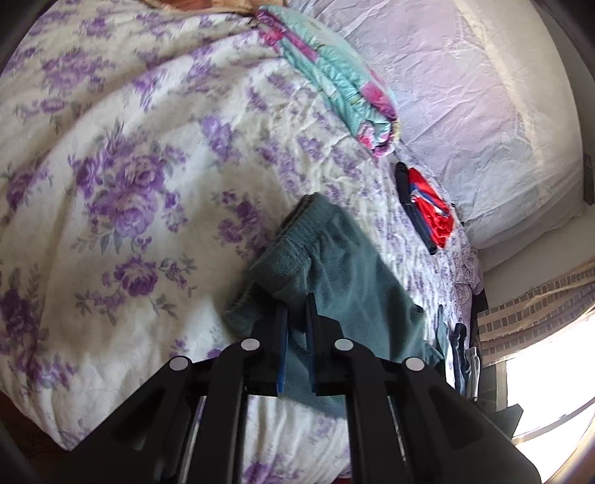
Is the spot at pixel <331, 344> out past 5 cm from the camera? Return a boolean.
true
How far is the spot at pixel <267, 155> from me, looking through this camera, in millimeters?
Roughly 194 mm.
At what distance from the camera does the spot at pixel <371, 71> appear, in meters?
The depth is 0.481 m.
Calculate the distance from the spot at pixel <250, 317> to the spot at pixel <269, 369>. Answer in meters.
Just about 0.047 m.
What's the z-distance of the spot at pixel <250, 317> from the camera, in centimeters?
Around 11.3 cm.
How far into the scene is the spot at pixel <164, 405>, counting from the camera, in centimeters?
Estimated at 4.5 cm.
